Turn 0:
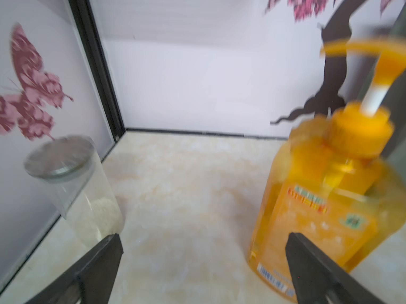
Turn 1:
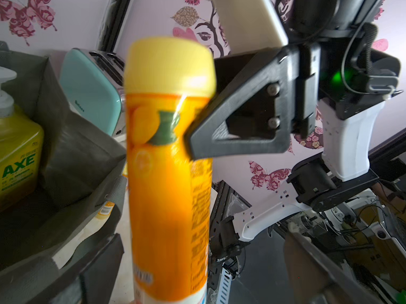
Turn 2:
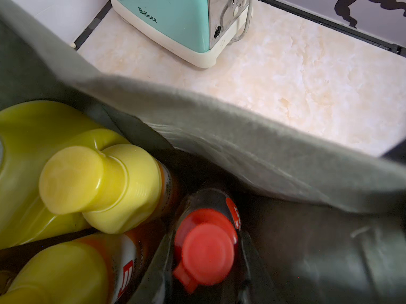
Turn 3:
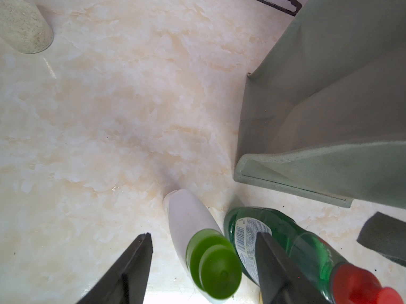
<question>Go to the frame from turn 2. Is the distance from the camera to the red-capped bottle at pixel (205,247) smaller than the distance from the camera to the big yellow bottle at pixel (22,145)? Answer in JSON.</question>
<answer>{"estimate": true}</answer>
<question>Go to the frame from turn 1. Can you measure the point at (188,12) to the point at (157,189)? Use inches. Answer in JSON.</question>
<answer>{"estimate_in": 27.6}</answer>
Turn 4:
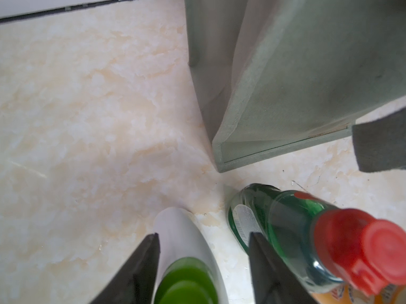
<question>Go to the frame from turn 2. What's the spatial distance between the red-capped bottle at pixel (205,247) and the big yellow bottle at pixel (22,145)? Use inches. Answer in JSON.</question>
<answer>{"estimate_in": 4.3}</answer>
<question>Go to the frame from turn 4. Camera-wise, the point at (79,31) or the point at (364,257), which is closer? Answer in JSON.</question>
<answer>{"estimate": "point at (364,257)"}</answer>
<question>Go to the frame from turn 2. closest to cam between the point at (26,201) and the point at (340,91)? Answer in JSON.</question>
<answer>{"estimate": "point at (26,201)"}</answer>
